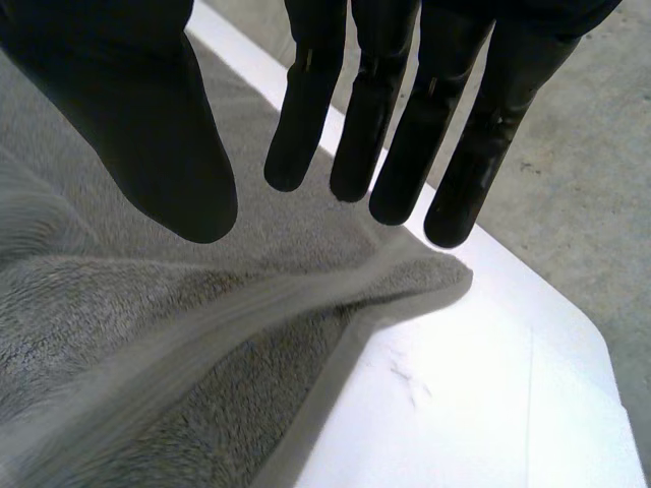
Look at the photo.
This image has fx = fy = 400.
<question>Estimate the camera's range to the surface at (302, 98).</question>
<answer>About 0.146 m.</answer>
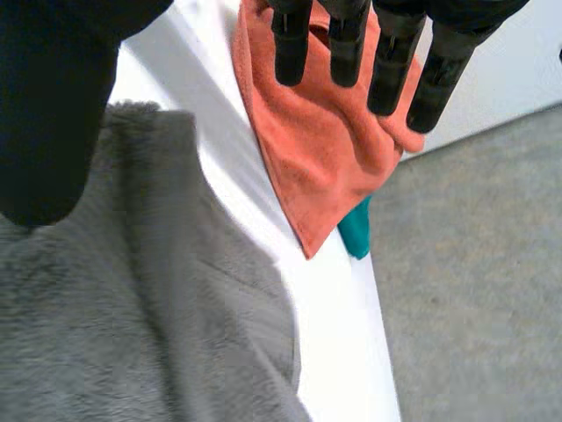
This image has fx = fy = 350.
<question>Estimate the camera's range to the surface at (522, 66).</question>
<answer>About 0.701 m.</answer>
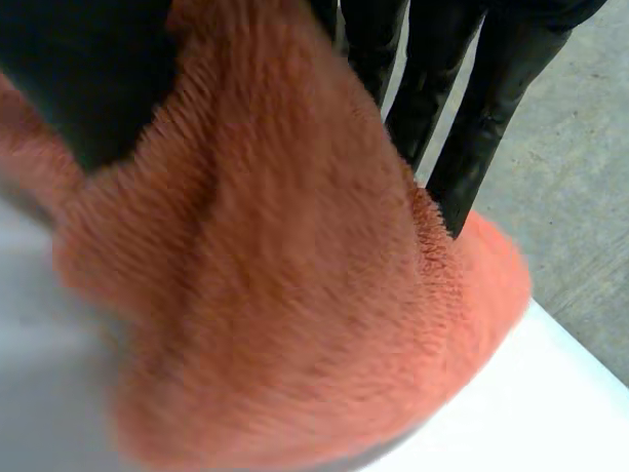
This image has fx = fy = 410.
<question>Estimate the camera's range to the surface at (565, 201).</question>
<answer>About 0.521 m.</answer>
